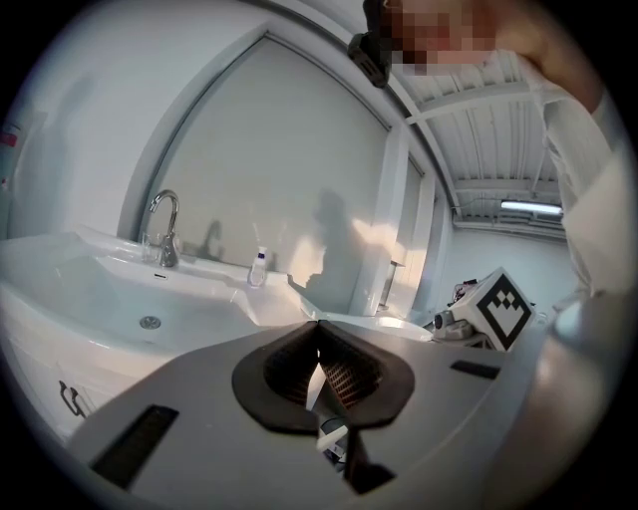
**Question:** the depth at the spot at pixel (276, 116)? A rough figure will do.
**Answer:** around 70 centimeters

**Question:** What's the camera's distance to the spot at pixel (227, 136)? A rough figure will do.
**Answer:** around 59 centimeters

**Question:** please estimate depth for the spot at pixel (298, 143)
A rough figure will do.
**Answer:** around 81 centimeters

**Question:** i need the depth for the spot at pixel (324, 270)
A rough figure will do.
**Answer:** around 105 centimeters

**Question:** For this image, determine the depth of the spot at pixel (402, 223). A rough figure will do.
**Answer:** around 162 centimeters

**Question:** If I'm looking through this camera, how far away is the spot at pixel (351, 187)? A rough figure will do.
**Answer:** around 110 centimeters

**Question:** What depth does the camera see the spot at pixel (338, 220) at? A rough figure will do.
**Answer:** around 106 centimeters

